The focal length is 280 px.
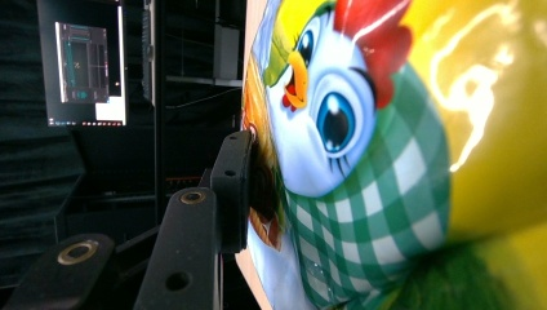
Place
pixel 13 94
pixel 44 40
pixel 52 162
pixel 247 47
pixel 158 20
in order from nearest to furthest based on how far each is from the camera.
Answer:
1. pixel 247 47
2. pixel 158 20
3. pixel 44 40
4. pixel 13 94
5. pixel 52 162

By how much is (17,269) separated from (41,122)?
0.996m

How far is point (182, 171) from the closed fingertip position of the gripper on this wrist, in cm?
184.8

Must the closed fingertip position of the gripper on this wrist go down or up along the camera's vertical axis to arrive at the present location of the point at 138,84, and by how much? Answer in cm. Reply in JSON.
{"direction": "up", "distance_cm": 39.3}

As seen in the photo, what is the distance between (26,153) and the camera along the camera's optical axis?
165.9cm

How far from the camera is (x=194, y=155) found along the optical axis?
1.819 meters

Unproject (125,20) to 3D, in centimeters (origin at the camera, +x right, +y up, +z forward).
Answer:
(-74.5, 68.2, 140.3)

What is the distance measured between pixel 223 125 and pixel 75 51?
0.942m

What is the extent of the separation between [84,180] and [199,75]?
3.049 ft

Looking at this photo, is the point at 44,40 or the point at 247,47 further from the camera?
the point at 44,40

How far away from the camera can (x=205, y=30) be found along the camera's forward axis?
5.529 feet

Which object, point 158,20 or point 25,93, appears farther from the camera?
point 25,93

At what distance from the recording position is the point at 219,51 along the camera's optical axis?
154.6cm

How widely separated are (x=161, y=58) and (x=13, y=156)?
131.1 centimetres

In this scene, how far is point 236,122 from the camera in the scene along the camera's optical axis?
2.053 meters

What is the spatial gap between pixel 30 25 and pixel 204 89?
0.975 metres

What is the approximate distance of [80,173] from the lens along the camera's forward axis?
69.52 inches

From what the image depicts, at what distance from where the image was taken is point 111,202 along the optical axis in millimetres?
1468

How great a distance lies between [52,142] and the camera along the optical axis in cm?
168.4

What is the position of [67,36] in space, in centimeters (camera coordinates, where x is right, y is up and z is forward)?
(-98.7, 56.8, 133.2)

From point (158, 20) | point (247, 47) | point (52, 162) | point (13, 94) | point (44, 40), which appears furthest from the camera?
point (52, 162)

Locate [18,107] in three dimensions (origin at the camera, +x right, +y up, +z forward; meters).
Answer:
(-1.461, 0.271, 1.595)

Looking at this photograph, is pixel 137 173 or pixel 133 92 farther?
pixel 137 173

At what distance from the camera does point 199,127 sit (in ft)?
5.797

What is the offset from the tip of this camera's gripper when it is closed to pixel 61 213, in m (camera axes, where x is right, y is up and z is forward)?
(-1.004, -0.272, 1.189)
